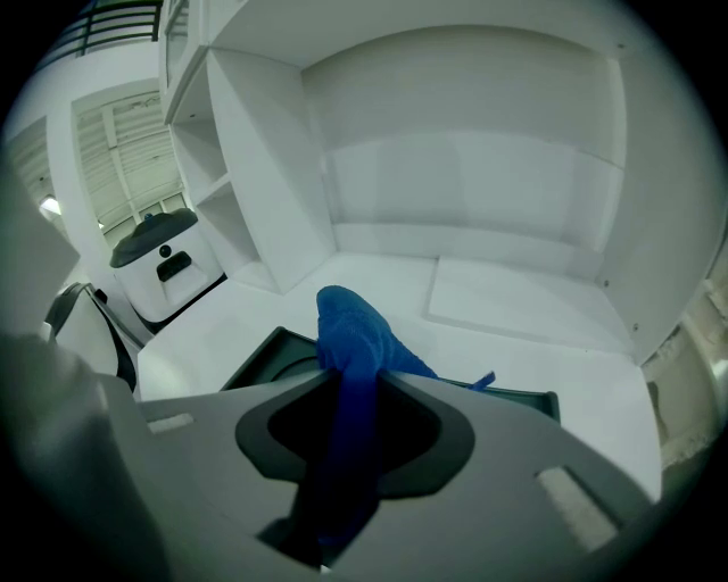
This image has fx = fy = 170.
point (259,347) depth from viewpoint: 151 millimeters
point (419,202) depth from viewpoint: 362 millimeters
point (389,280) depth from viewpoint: 345 millimeters
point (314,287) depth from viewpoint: 365 millimeters
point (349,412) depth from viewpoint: 87 millimeters
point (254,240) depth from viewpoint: 284 millimeters
